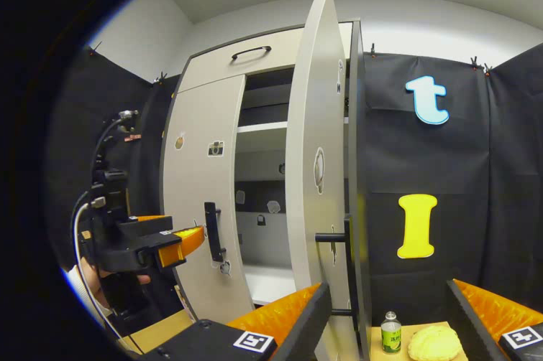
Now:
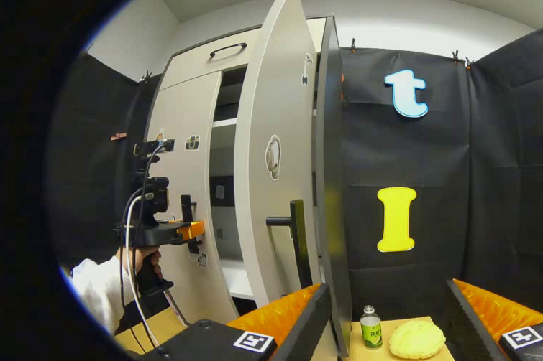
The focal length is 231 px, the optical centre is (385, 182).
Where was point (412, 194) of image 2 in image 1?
[433, 201]
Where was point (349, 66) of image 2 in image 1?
[371, 71]
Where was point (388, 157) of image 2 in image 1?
[409, 164]
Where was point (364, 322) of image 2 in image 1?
[385, 328]
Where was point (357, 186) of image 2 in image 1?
[379, 193]
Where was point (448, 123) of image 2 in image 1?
[468, 130]
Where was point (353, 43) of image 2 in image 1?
[373, 48]
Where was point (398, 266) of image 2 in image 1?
[418, 272]
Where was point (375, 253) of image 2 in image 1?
[395, 260]
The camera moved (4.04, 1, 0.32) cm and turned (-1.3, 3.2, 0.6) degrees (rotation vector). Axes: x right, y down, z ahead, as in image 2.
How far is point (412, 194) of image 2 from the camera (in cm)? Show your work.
In image 1: (433, 201)
Lens distortion: small
Corrected for the turn = (433, 201) rotated by (1.3, -3.2, -0.6) degrees = (420, 195)
Shift in x = 420 − 412 = 8 px, too small to triangulate
Depth by eye ≈ 112.3 cm
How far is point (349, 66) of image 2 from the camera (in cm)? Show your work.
In image 1: (371, 71)
Lens distortion: too large to triangulate
Depth by eye ≈ 107.2 cm
